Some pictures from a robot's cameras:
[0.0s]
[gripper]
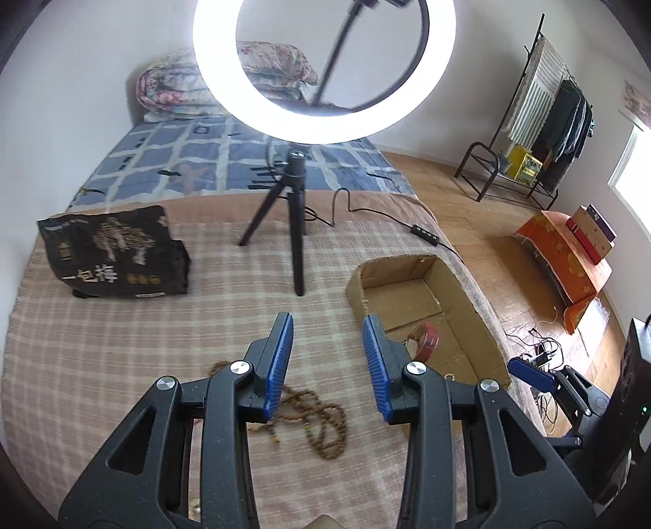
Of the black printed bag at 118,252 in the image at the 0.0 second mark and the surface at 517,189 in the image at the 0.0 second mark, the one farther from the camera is the surface at 517,189 in the image at the 0.0 second mark.
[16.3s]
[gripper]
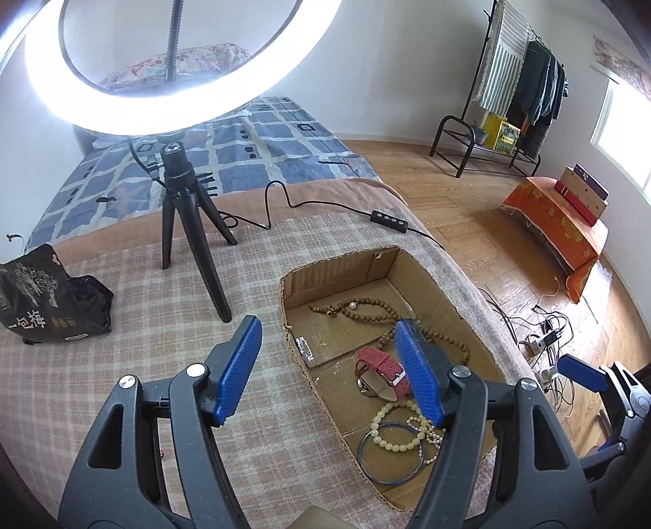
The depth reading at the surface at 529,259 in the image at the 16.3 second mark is one hundred one centimetres.
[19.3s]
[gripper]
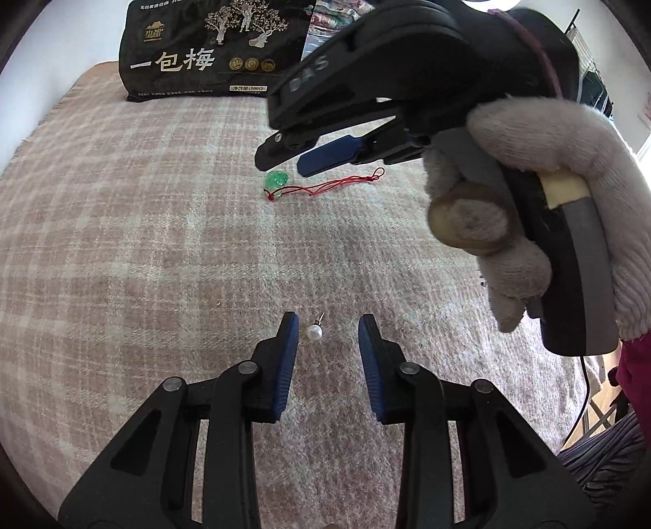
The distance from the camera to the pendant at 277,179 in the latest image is nineteen centimetres.
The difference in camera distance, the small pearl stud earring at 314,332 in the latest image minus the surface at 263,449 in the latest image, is four centimetres.
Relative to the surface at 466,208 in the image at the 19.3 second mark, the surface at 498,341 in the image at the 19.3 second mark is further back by nine centimetres.
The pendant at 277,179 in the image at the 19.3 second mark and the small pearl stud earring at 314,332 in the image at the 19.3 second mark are twelve centimetres apart.
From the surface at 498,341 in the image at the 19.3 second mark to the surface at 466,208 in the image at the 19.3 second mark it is sixteen centimetres.
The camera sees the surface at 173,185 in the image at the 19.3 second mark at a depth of sixteen centimetres.
